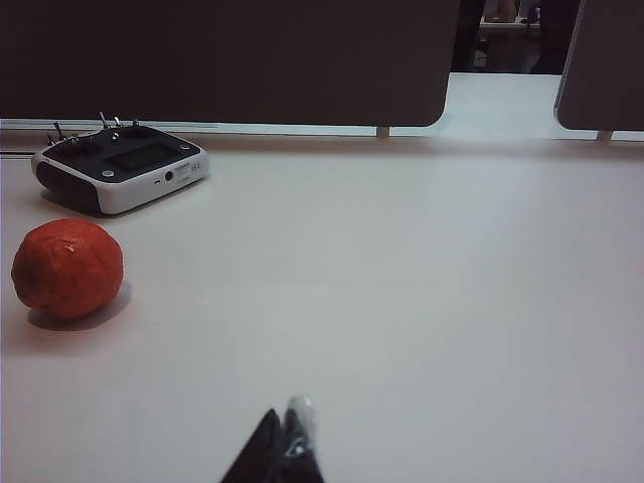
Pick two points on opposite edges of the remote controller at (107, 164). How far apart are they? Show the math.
True size ≈ 15.8 cm
Edges: (49, 142), (174, 190)
Size in the image = √((174 - 49)² + (190 - 142)²) = 134 px
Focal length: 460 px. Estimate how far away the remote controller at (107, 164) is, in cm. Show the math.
Distance from the camera = focal length · true size / size in the image = 460 · 15.8 / 134 = 54.2 cm
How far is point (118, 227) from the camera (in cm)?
50.0
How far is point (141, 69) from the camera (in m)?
0.76
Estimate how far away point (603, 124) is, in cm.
80.8
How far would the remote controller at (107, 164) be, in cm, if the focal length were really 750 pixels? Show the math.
Distance from the camera = focal length · true size / size in the image = 750 · 15.8 / 134 = 88.4 cm
